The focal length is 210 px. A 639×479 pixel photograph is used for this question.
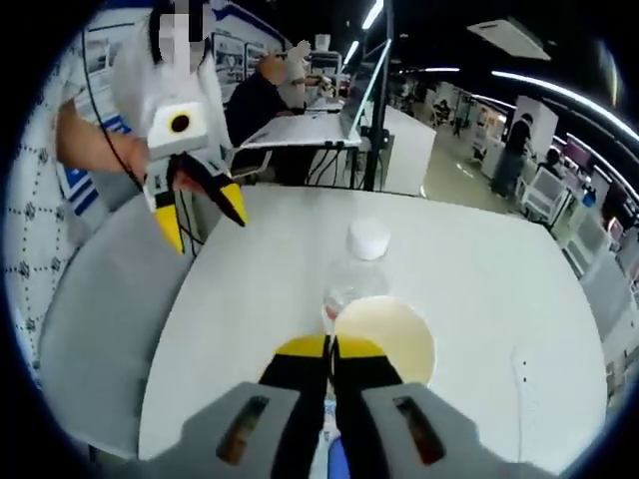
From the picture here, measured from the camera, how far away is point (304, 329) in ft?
0.867

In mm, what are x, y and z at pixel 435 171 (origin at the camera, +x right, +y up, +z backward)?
(1596, 1068, -2713)

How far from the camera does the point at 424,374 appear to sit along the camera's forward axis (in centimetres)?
9.0

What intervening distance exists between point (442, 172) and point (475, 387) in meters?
3.231

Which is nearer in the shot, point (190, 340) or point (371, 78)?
point (190, 340)

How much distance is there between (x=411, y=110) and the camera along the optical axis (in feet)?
14.249

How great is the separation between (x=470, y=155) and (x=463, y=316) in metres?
4.928

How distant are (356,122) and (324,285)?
0.320 m

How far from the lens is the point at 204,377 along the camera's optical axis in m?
0.193

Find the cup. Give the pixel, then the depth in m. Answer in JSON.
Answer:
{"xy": [389, 334], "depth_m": 0.104}

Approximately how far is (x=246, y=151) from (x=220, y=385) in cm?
141.3

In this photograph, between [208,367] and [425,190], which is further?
[425,190]

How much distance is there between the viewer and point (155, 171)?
0.155 metres

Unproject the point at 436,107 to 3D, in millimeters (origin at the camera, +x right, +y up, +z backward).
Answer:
(2769, 3479, -4026)

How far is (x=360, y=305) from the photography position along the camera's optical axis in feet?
0.386

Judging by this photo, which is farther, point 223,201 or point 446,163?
point 446,163

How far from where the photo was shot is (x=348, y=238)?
15.2 centimetres

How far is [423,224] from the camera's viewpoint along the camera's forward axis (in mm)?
456
